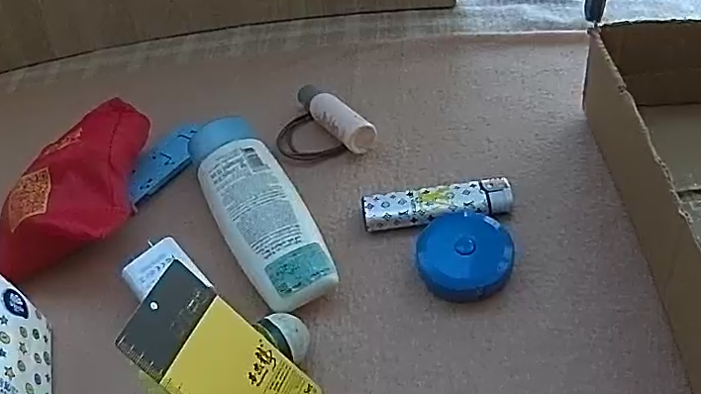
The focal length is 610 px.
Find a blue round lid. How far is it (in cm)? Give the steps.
Pixel: (466, 249)
Endpoints: (417, 266), (514, 247)
Span in pixels = √((514 − 417)² + (266 − 247)²) = 99 px
True span ≈ 4.9 cm
Depth = focal length × true span ÷ span in pixels = 610 × 4.9 ÷ 99 = 30.2 cm
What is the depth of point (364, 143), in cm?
36.1
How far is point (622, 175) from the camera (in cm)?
30.8
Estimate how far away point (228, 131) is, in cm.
35.8
